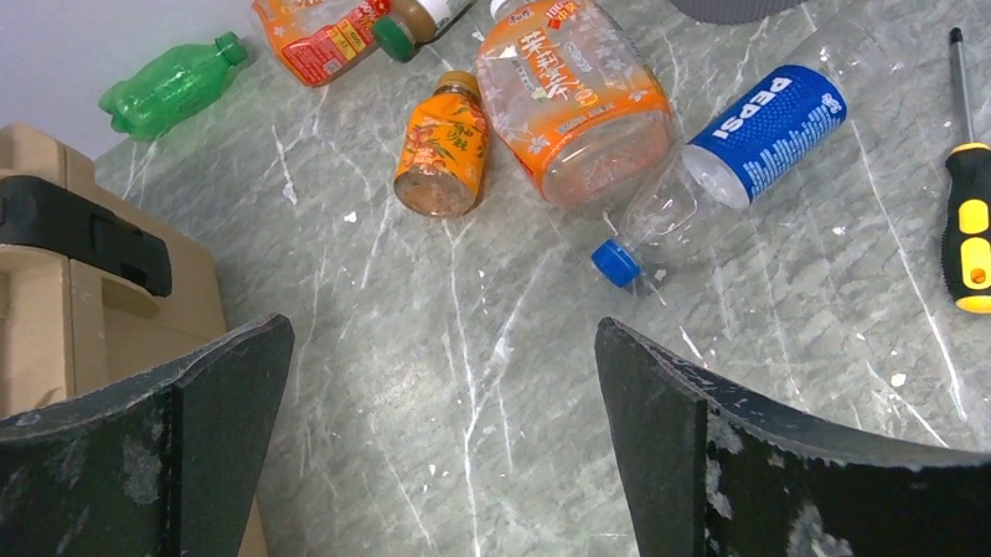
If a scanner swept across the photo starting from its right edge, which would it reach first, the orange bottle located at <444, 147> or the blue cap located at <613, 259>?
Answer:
the blue cap
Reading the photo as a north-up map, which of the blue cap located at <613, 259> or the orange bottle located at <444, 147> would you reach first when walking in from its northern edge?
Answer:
the orange bottle
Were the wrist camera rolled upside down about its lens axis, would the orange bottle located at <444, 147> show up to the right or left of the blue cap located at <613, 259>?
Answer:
right
